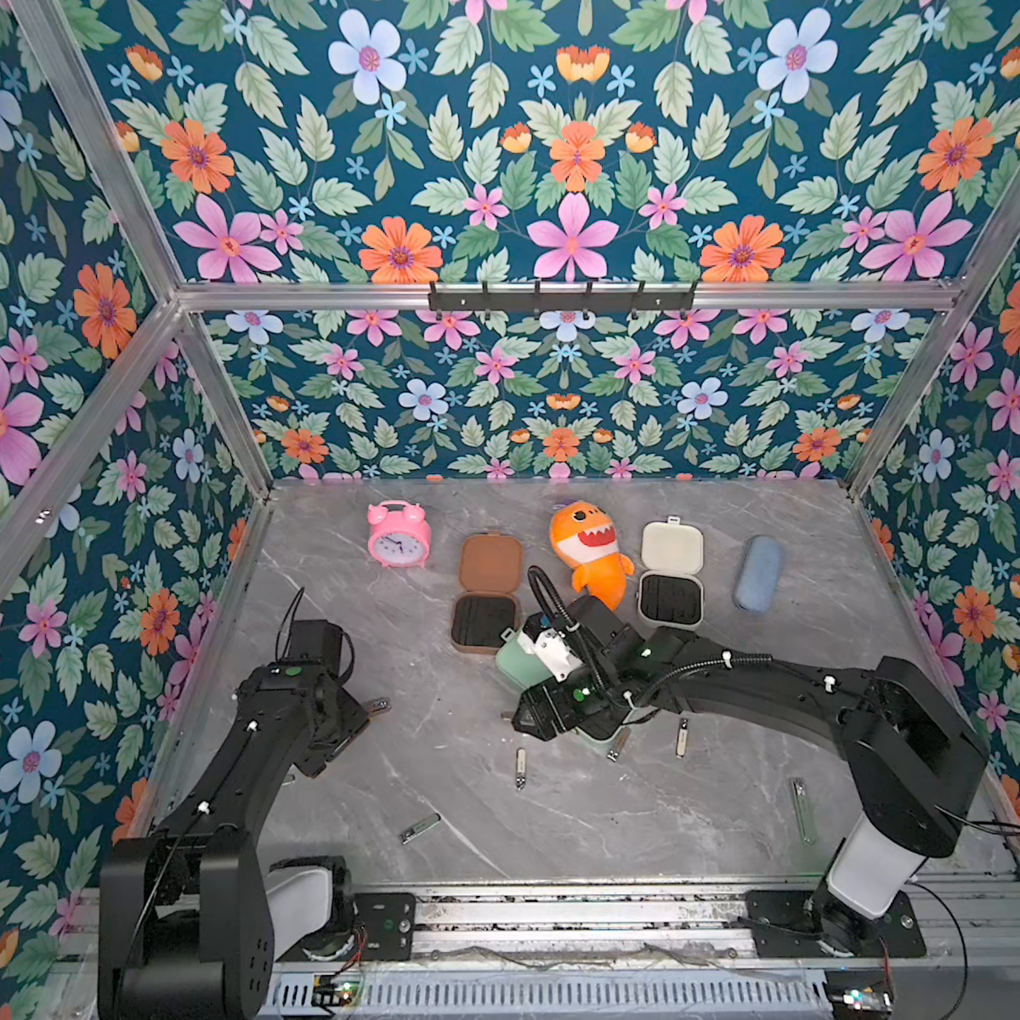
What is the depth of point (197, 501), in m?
1.065
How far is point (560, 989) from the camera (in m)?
0.715
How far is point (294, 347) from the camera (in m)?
1.031
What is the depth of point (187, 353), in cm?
100.8
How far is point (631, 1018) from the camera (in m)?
0.698
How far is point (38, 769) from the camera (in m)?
0.725
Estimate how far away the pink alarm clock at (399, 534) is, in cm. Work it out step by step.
Opposite edges: (368, 535), (430, 532)
Actual size ≈ 10.3 cm
Size in pixels = sqrt((430 - 368)^2 + (535 - 532)^2) = 62 px
Focal length ≈ 620 px
Distance from the camera = focal length * actual size / size in pixels = 620 * 10.3 / 62 = 103.0 cm
